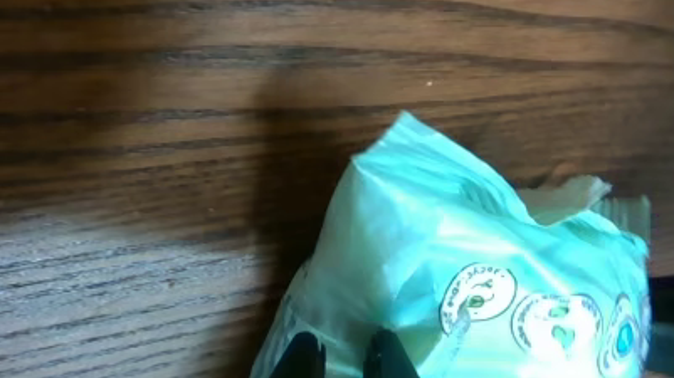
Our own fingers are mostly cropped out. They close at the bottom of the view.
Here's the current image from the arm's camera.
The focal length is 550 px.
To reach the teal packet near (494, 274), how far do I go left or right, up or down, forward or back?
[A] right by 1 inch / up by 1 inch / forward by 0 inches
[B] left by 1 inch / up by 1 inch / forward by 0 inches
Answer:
A
